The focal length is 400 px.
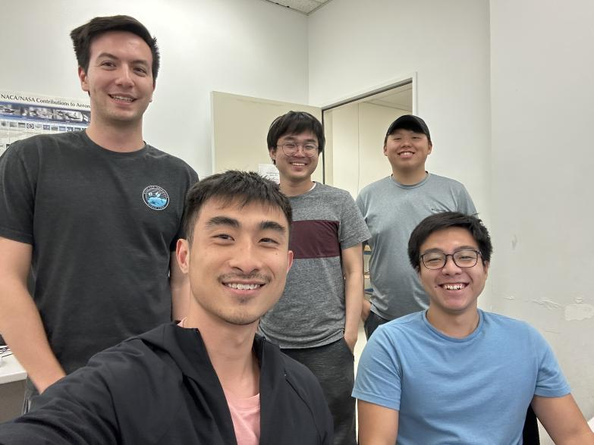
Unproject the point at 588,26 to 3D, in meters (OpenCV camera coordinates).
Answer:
(1.43, -0.96, 1.96)

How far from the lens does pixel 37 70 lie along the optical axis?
2.88 meters

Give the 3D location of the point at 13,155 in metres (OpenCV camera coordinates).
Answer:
(-0.75, -0.18, 1.06)

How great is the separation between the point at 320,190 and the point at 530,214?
4.01ft

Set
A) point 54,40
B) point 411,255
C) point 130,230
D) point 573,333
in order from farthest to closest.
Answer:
1. point 54,40
2. point 573,333
3. point 411,255
4. point 130,230

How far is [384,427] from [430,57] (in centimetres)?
274

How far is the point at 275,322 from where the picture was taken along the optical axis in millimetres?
1709

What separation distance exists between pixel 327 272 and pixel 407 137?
859 mm

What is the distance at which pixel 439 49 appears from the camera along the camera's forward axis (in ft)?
9.71

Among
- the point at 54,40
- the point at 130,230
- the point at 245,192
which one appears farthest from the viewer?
the point at 54,40

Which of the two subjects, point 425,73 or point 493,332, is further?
point 425,73

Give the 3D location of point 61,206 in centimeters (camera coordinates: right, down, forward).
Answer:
(-62, -4, 105)

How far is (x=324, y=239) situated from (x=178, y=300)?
27.5 inches

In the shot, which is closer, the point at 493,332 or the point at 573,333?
the point at 493,332

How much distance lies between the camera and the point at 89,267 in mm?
1061

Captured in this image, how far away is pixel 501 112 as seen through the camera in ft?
7.62

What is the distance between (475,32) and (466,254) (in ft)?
6.98

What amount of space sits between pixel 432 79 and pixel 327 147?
1486 millimetres

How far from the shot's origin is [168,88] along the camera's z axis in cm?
340

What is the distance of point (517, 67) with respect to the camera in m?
2.25

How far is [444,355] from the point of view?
3.94ft

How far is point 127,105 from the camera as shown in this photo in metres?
1.14

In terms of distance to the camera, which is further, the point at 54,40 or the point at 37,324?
the point at 54,40
